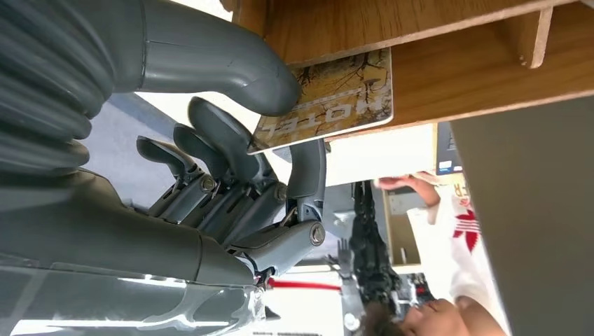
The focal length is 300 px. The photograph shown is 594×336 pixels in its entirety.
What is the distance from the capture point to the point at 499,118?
0.769 feet

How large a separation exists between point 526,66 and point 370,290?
68.75 inches

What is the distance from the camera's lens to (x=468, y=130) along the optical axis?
23.9 centimetres

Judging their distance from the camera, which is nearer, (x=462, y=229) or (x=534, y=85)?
(x=534, y=85)

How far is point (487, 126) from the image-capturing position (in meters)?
0.23

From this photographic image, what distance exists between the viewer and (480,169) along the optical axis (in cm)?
21.6

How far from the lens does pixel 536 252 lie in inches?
6.86

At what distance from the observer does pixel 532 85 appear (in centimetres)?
10.0

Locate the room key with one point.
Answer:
(329,98)

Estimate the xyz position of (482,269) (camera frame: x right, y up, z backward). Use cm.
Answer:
(44.0, -23.0, -70.8)

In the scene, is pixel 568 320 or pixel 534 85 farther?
pixel 568 320

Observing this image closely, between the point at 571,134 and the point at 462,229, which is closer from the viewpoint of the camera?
the point at 571,134

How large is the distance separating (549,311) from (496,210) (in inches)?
2.42

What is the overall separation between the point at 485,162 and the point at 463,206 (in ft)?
2.20

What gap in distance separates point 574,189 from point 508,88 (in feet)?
0.44

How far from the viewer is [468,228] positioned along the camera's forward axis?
0.77 meters

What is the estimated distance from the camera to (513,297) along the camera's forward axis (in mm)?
166

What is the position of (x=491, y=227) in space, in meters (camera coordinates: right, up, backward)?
(0.125, -0.035, -0.191)
